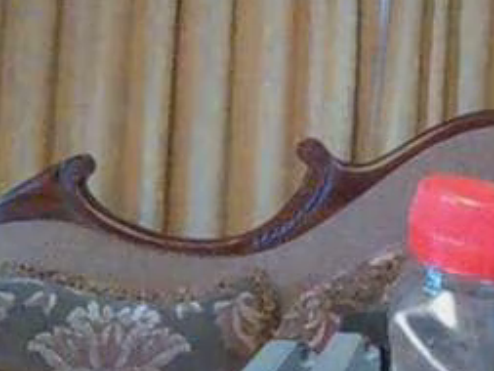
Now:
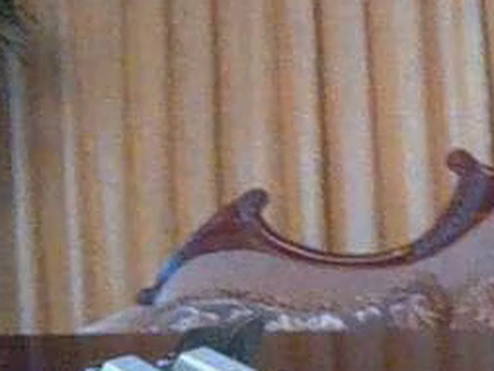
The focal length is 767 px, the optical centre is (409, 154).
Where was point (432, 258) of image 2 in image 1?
[269, 253]
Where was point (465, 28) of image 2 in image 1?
[339, 7]
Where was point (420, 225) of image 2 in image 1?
[262, 215]
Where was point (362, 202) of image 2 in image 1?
[206, 177]
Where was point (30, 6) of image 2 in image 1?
out of view
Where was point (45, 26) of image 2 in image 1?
out of view
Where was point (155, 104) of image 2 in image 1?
out of view
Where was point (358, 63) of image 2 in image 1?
[219, 28]
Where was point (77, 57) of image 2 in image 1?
out of view
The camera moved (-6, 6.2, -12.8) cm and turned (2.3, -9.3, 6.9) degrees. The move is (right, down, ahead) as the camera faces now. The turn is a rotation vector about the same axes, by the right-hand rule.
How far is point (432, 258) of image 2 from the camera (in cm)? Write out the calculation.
Same point in image 1: (269, 253)
Lens distortion: small
With the camera's turn undone = (269, 253) rotated by (-2.3, 9.3, -6.9) degrees = (409, 291)
Shift in y = 291 − 258 = 33 px
Pixels from centre = 291 − 154 = 137 px
Depth = (focal length × move down − pixels from centre × move ahead) / shift = (767 × 6.2 − 137 × (-12.8)) / 33 = (4755.4 − (-1753.6)) / 33 = 6509 / 33 = 197.2 cm
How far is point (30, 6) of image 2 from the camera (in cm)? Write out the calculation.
Same point in image 1: out of view, so can't triangulate
Depth ≈ 270.2 cm
